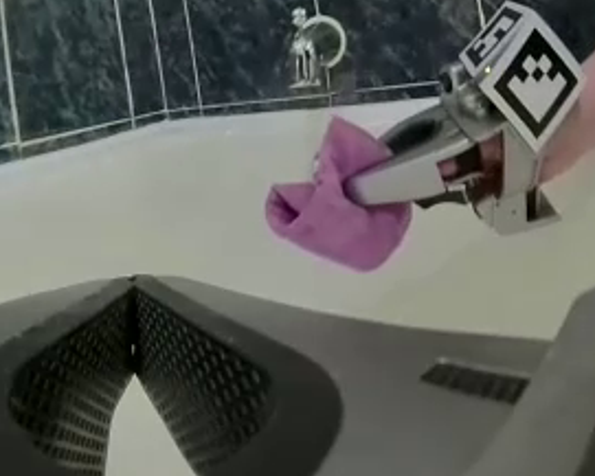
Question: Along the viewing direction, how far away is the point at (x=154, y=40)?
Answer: Approx. 51.2 centimetres.

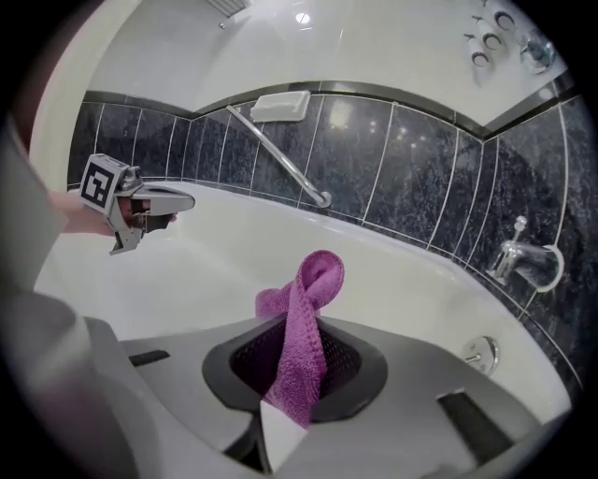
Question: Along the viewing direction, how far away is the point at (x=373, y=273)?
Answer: Approx. 38.2 centimetres.

